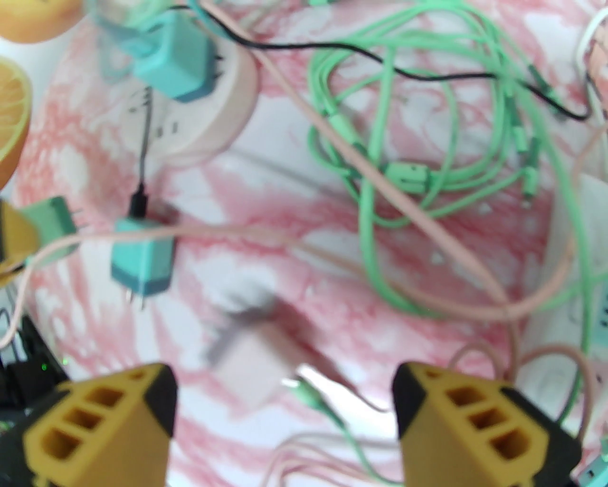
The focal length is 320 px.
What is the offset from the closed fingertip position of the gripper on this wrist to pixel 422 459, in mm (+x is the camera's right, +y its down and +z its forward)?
(36, 14, -27)

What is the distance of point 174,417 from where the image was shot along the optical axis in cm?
8.7

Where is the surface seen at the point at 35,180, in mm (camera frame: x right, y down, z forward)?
(-329, -68, 310)

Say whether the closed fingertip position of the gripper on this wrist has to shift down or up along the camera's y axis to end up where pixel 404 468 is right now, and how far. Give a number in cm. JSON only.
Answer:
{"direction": "down", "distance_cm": 2.6}

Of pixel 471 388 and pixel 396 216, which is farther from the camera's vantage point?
pixel 396 216

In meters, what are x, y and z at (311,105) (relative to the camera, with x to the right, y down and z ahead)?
(0.015, -0.073, 0.174)

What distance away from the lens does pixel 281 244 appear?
0.178m

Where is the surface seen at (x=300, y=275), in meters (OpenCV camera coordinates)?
(0.009, 0.024, 0.173)

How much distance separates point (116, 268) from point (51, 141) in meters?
0.252

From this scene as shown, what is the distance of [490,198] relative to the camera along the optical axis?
13.7 cm

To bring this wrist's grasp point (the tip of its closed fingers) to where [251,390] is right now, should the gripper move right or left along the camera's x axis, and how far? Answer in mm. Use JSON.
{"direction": "left", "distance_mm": 20}

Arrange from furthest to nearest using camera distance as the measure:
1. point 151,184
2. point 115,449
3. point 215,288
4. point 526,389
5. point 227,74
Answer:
point 151,184
point 215,288
point 227,74
point 526,389
point 115,449

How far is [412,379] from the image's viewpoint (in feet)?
0.259

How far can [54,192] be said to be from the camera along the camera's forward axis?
0.281m

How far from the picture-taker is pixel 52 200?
16.9 cm

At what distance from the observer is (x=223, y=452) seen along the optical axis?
0.186 m

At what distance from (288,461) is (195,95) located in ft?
0.772

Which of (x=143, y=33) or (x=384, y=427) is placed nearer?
(x=143, y=33)

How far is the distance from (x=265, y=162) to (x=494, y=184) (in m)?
0.131

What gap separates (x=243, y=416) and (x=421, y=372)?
14.7 cm

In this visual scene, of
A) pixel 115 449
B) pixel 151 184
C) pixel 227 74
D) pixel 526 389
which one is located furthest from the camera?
pixel 151 184

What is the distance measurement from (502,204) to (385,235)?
0.220 ft

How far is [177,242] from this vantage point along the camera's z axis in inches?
8.08

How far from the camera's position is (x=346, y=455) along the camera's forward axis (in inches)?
6.07

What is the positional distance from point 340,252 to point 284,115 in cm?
8.7

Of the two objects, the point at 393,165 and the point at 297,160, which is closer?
the point at 393,165

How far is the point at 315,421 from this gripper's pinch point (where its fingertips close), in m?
0.099
